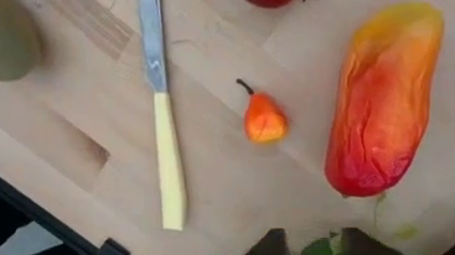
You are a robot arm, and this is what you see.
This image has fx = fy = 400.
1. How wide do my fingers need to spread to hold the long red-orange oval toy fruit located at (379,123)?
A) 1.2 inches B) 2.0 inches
B
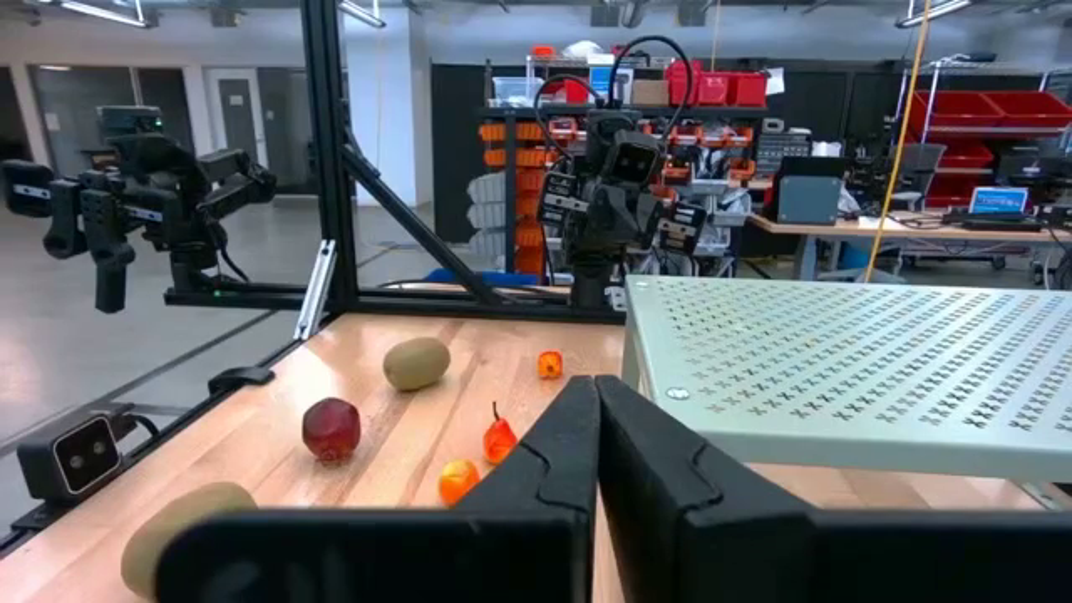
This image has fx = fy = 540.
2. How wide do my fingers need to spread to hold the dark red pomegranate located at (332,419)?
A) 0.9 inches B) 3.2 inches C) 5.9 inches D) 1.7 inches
D
